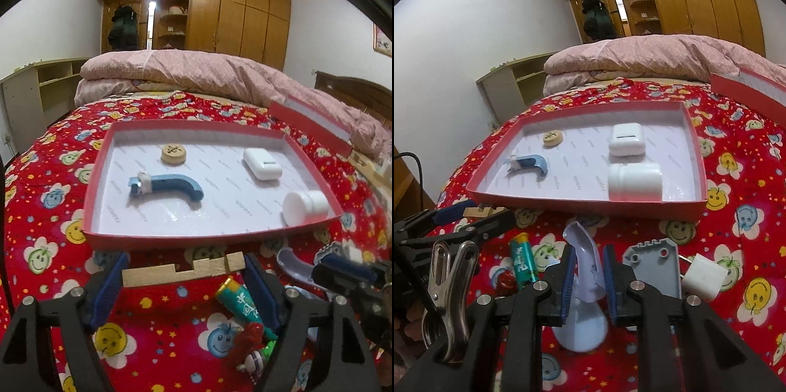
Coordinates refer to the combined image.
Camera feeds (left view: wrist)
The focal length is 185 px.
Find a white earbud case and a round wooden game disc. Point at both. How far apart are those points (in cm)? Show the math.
White earbud case: pixel (262, 164), depth ≈ 20.9 cm
Round wooden game disc: pixel (173, 153), depth ≈ 21.7 cm
Difference across the image ≈ 11.0 cm
Depth difference = 21.7 − 20.9 = 0.8 cm
Distance = √(difference across the image² + depth difference²) = √(11.0² + 0.8²) = 11.0 cm
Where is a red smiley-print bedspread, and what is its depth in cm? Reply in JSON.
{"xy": [40, 211], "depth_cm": 16.1}
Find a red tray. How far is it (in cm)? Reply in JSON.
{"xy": [160, 238], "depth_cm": 12.6}
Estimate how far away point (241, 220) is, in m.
0.18
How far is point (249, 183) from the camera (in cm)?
21.5
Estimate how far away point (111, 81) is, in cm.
61.1
